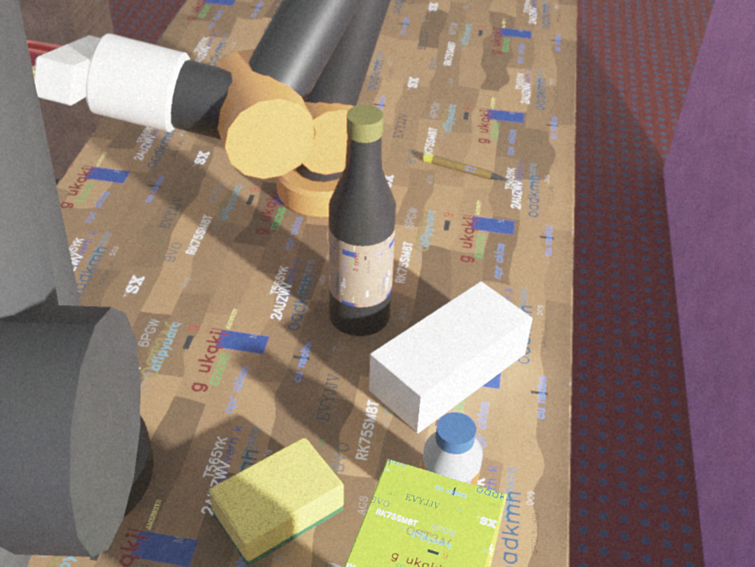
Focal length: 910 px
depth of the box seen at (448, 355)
Depth: 79.5 centimeters.
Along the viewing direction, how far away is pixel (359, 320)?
Around 86.3 centimeters.
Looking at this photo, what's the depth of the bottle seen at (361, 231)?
78.6 centimeters from the camera.
